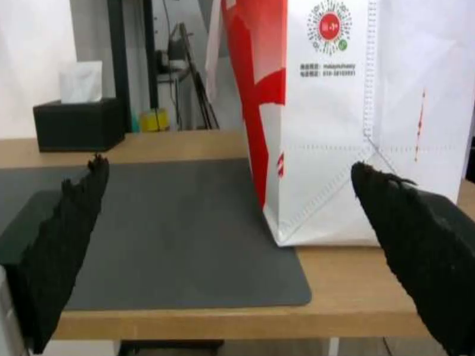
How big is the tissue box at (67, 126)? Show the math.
Real size ≈ 22.8 cm
Endpoints: (36, 128), (123, 123)
Size in pixels = √((123 − 36)² + (128 − 123)²) = 87 px
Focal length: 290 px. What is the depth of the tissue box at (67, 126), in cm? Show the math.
Depth = focal length × real size / size in pixels = 290 × 22.8 / 87 = 76.0 cm
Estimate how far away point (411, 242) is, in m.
0.094
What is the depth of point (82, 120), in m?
0.752
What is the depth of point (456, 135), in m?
0.319
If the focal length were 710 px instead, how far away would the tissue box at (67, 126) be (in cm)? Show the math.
Depth = focal length × real size / size in pixels = 710 × 22.8 / 87 = 186.1 cm
